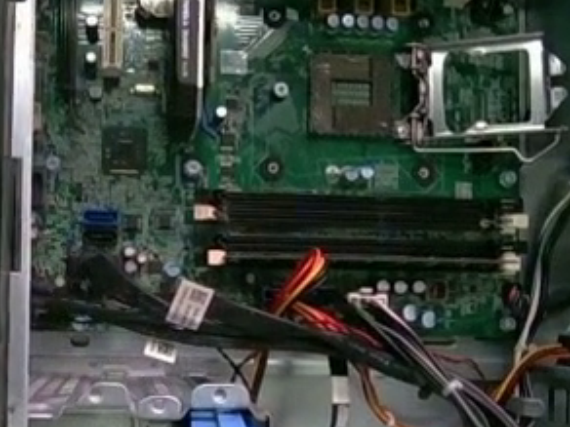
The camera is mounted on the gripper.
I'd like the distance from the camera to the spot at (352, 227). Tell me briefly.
Around 37.9 centimetres.
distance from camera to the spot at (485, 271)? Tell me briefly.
Roughly 39.5 centimetres.
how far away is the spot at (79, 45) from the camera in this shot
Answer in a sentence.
Its depth is about 36.4 centimetres.
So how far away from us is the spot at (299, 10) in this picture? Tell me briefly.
Estimated at 39.3 centimetres.
